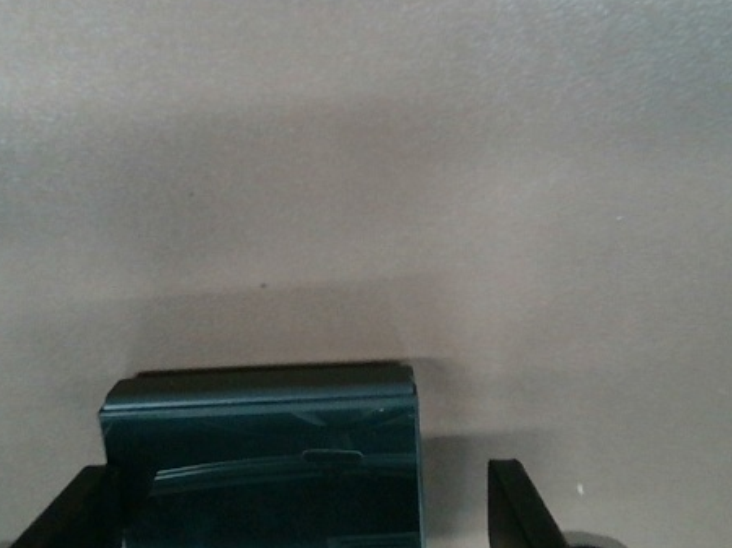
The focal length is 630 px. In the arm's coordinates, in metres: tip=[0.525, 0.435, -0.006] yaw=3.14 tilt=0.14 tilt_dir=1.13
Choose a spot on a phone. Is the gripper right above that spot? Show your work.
Phone: pixel (269, 504)
Where the gripper would land: (304, 473)
Gap right in the image ≈ -0.005 m
Gap up in the image ≈ 0.008 m, after correcting for the viewing angle (in raw pixels, the point is below the landing spot)
Image right, in the arm's axes = (cos(yaw), sin(yaw)) = (cos(3.14), sin(3.14)) = (-1.000, 0.002)
Image up, in the arm's axes = (-sin(yaw), cos(yaw)) = (-0.002, -1.000)
Move = gap right × image right + gap up × image up = -0.005 × (-1.000, 0.002) + 0.008 × (-0.002, -1.000) = (0.005, -0.008) m
Goal = tip + move = (0.525, 0.435) + (0.005, -0.008) = (0.530, 0.427) m
Distance to move = √(0.005² + (-0.008)²) = 0.009 m
Lined up (within 0.02 m)? 0.009 < 0.02, so yes
